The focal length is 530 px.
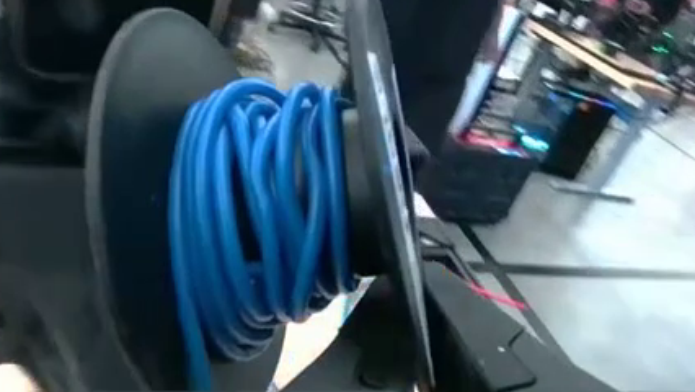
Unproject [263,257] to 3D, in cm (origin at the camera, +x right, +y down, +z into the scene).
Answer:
(-1.5, 1.1, 9.6)

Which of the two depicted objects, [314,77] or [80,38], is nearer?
[80,38]

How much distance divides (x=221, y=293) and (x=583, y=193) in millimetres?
3423

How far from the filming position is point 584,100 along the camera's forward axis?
303.6 centimetres

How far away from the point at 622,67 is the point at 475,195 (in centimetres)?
128.3

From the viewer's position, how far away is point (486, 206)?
2428mm

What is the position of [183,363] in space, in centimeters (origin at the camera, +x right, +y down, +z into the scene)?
(-2.9, 3.0, 9.5)

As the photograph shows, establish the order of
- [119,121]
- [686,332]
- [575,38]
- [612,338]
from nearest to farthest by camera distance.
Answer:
[119,121] → [612,338] → [686,332] → [575,38]

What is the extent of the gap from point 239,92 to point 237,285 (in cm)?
3.7

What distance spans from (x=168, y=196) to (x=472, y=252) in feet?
7.411

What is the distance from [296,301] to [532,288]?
225.5 cm

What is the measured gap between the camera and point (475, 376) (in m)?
0.064

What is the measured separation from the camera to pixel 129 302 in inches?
3.28

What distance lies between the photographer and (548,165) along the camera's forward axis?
3.264 meters

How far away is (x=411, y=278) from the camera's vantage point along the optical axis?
7.6 cm

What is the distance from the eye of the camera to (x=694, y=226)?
3284 millimetres

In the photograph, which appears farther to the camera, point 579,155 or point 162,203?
point 579,155

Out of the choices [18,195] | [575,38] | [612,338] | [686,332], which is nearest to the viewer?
[18,195]

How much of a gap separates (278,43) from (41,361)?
372.3 centimetres

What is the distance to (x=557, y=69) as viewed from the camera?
10.997 ft

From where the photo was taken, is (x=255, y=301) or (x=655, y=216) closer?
(x=255, y=301)

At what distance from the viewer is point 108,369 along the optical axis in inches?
4.43

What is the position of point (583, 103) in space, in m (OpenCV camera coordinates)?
(1.389, -0.543, 3.037)
